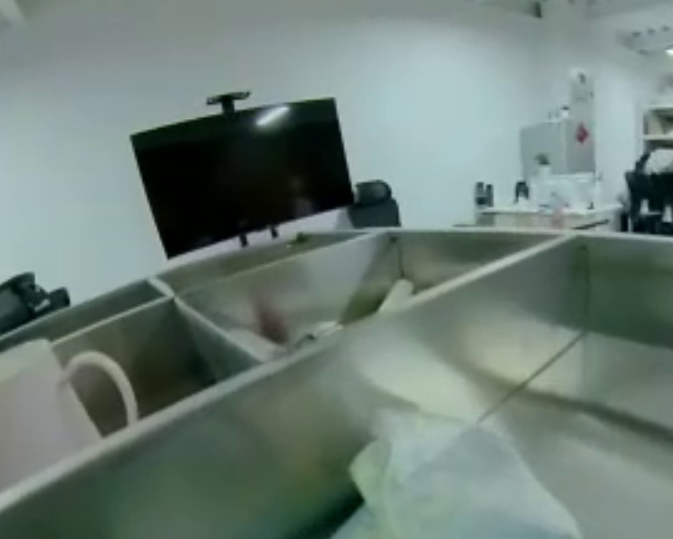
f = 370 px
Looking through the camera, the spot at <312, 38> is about 2.76 m away.
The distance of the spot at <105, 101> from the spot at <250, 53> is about 1.02 m.
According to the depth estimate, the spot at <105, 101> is 2.46 m from the camera.
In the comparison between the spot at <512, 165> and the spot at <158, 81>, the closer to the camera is the spot at <158, 81>.
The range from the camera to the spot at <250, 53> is 2.68 m.
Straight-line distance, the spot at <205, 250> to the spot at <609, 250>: 2.70 m.
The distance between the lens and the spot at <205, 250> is 2.68 m.
